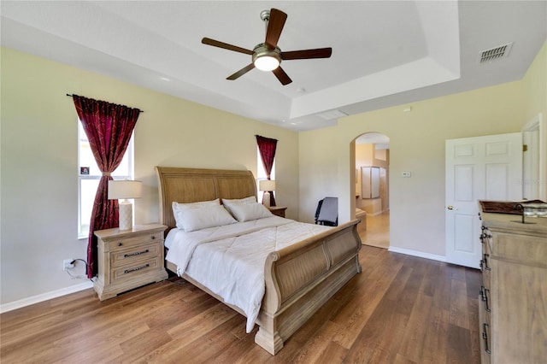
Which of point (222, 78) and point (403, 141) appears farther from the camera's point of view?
point (403, 141)

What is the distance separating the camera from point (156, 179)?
342cm

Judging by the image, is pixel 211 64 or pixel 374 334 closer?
pixel 374 334

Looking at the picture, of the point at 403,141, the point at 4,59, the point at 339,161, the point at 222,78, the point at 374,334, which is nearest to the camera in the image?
the point at 374,334

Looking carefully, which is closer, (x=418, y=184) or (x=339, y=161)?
(x=418, y=184)

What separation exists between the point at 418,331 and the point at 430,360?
13.4 inches

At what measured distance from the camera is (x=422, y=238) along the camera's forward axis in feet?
12.8

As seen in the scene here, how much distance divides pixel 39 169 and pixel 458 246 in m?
5.86

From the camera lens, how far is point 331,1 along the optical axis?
216cm

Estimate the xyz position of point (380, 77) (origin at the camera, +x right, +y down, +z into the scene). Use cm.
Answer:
(178, -174, 358)

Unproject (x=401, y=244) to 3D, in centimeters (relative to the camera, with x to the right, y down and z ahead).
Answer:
(245, 120, 412)

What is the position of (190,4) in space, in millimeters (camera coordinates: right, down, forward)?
(-854, -1817, 2207)

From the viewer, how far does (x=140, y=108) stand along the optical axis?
325cm

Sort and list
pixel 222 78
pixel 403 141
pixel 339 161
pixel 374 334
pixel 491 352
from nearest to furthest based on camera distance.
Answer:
1. pixel 491 352
2. pixel 374 334
3. pixel 222 78
4. pixel 403 141
5. pixel 339 161

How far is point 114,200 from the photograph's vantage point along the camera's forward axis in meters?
2.92

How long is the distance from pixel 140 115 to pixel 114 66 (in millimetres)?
713

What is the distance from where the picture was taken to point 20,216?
238 centimetres

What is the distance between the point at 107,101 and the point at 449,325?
474 centimetres

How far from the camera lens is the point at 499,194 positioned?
3096mm

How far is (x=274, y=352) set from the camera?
5.63 feet

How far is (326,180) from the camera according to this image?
19.2 ft

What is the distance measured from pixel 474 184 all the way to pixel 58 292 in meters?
5.83

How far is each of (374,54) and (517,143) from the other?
2.32m
